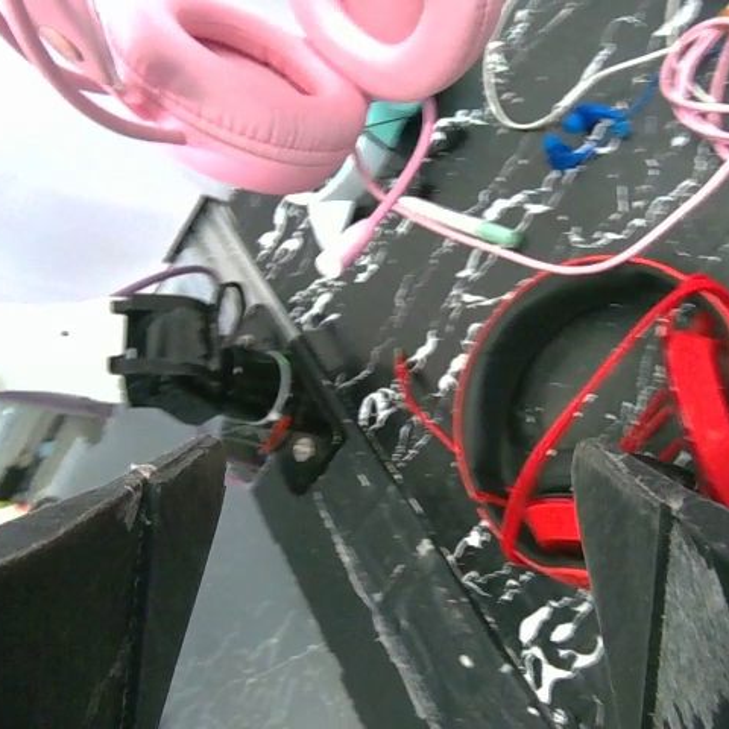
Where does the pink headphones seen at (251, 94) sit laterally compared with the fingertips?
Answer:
left by 5.5 centimetres
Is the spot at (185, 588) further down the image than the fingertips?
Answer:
yes
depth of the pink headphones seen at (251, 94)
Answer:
24.0 centimetres
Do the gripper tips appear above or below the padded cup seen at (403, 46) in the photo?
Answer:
below
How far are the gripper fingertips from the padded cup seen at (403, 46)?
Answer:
18.1 centimetres
